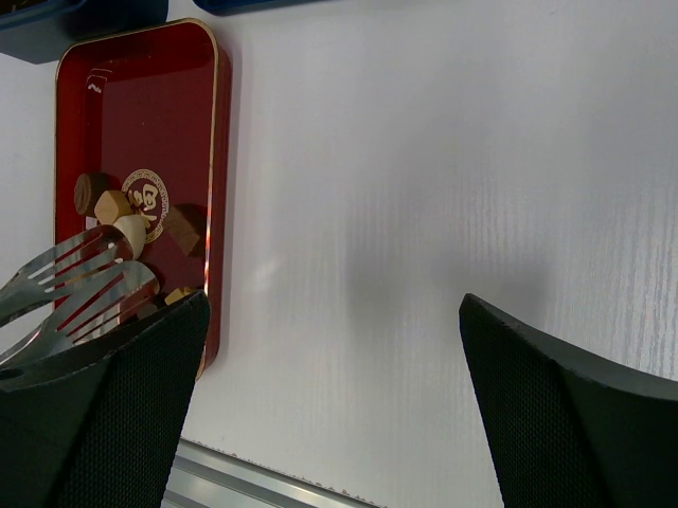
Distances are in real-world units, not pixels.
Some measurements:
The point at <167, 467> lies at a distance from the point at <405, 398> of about 13.8 centimeters.
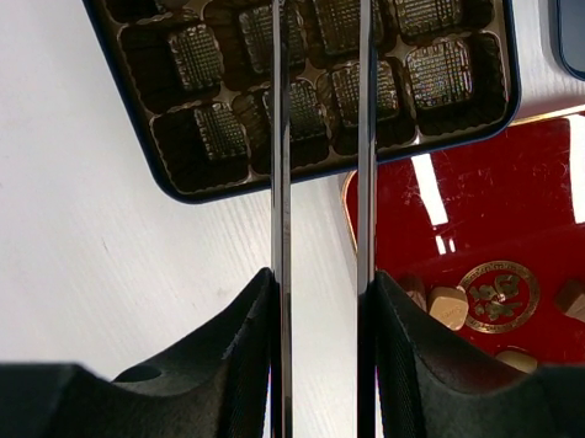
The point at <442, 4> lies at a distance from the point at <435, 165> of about 8.8 centimeters.
